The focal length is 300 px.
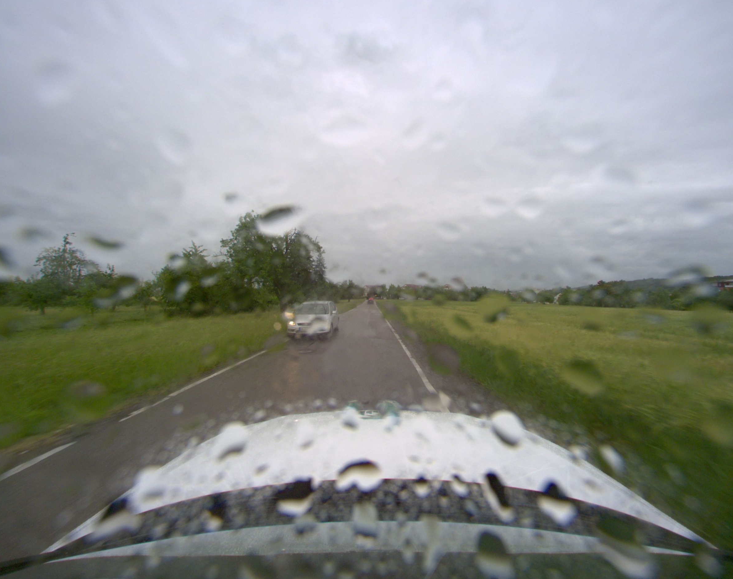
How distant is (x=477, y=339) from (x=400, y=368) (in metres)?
2.07

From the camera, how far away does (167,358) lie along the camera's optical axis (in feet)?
20.8

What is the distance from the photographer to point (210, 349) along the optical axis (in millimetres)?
7999

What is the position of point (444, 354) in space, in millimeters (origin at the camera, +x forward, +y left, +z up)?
(7809, -2055, -1700)

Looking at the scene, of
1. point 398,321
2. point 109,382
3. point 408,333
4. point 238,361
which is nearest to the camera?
point 109,382

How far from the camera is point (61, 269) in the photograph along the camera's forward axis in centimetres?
2725

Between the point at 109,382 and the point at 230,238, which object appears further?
the point at 230,238

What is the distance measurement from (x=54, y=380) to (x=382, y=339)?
883 cm

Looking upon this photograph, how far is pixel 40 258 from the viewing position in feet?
83.2

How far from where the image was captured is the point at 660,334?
9.79m

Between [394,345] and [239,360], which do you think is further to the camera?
[394,345]

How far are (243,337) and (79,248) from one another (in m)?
29.7

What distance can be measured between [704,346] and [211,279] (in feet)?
126

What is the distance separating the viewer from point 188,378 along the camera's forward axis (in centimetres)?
618

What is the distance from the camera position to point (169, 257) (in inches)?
1453

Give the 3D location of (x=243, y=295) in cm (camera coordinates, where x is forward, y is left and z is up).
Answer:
(3409, 1393, -68)

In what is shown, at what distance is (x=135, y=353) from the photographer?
23.6 feet

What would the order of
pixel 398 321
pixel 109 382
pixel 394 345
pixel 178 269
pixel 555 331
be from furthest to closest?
pixel 178 269, pixel 398 321, pixel 555 331, pixel 394 345, pixel 109 382

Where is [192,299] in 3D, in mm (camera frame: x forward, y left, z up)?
(34485, 19961, -1194)

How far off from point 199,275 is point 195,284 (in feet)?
12.3

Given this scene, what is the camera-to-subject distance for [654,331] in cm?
1124

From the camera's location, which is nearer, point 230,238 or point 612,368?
point 612,368

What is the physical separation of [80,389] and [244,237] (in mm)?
21841
